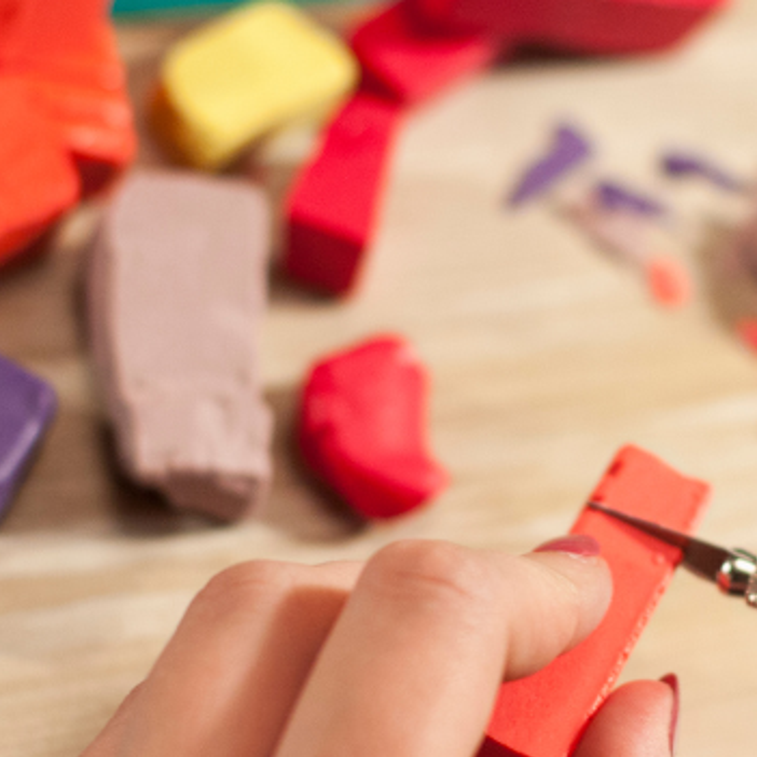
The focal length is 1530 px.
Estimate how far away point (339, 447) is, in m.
0.261
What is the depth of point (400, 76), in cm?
30.5
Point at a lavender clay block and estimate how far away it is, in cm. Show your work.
Position in the image: (184, 337)
Edges: (171, 173), (205, 514)
Size in the image = √((205 − 171)² + (514 − 173)²) = 343 px
Real size ≈ 5.9 cm
Depth = focal length × real size ÷ size in the image = 1530 × 5.9 ÷ 343 = 26.3 cm
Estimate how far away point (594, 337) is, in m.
0.296
